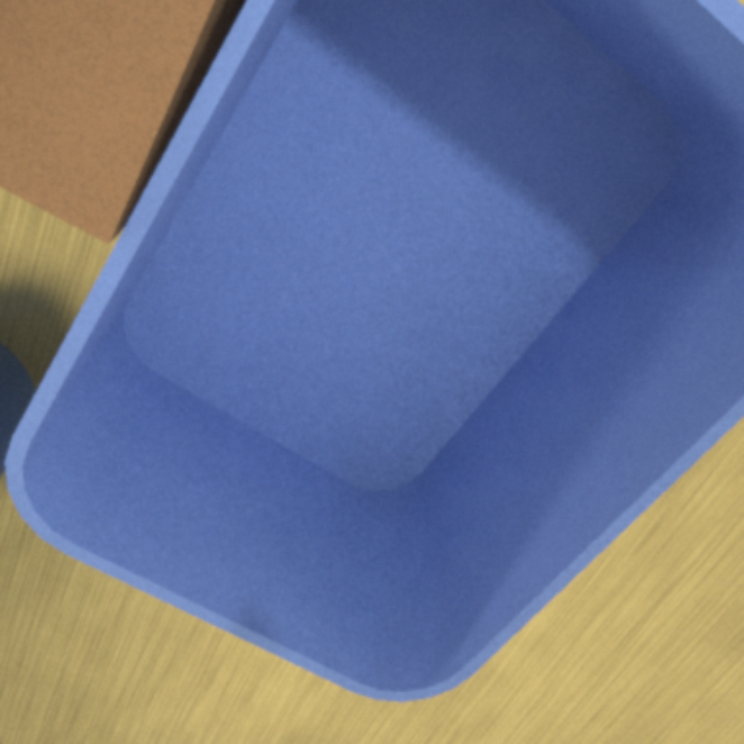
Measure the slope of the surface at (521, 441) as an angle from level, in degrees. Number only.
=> 90
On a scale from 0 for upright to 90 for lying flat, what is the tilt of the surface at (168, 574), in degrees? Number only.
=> 0
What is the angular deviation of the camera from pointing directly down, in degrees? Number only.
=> 24
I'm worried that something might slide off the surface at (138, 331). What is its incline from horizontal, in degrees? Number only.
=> 1
